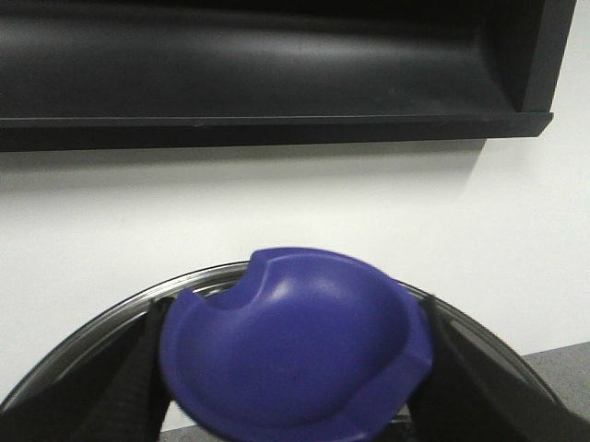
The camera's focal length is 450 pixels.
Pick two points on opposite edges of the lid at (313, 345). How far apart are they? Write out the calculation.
Actual span ≈ 5.6 cm
Opposite edges: (160, 345), (430, 345)
Apparent span = 430 − 160 = 270 px
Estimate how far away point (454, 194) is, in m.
0.496
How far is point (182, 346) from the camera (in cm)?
9.5
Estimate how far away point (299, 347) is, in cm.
10.5
